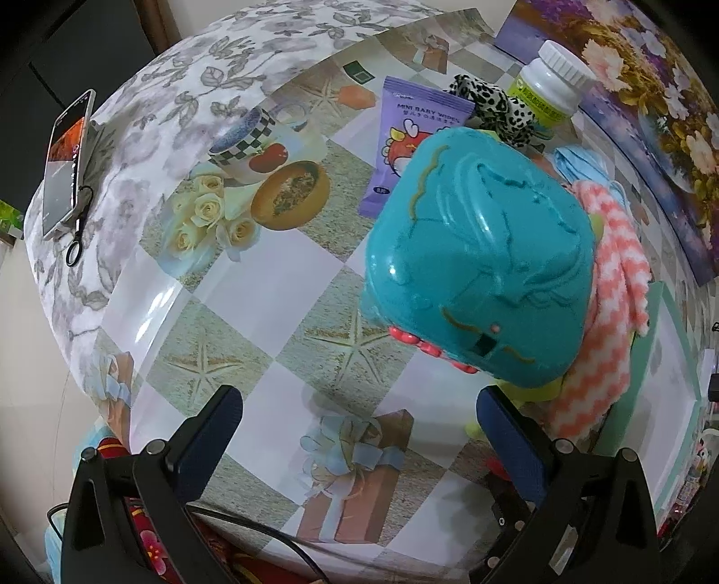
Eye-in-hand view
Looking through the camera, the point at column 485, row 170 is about 0.074 m away.
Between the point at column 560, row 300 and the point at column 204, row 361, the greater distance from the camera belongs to the point at column 204, row 361.
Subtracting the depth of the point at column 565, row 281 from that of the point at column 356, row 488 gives 0.067 m.
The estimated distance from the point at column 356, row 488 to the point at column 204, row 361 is 0.117 m.
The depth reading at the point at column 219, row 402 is 0.091 m.
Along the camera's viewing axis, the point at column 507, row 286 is 0.069 m out.
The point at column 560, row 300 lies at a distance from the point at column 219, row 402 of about 0.125 m.
